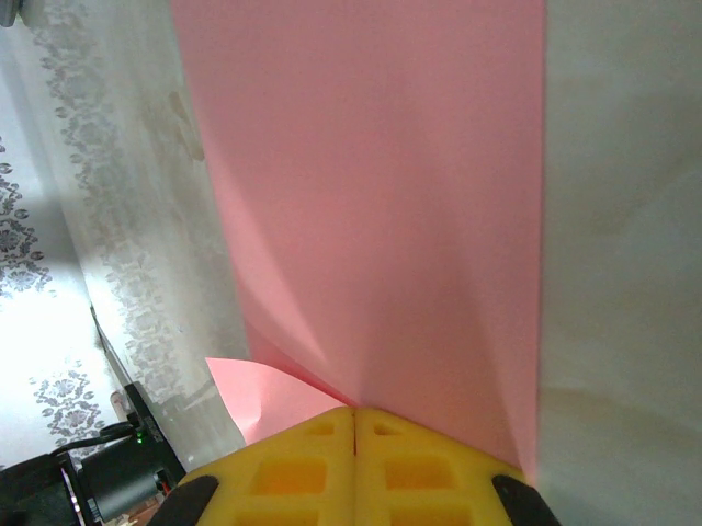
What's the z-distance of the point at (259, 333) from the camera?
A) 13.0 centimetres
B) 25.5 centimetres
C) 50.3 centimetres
A) 13.0 centimetres
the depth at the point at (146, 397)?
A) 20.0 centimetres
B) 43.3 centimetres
B) 43.3 centimetres
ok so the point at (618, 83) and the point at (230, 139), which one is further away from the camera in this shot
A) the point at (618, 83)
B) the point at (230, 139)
B) the point at (230, 139)
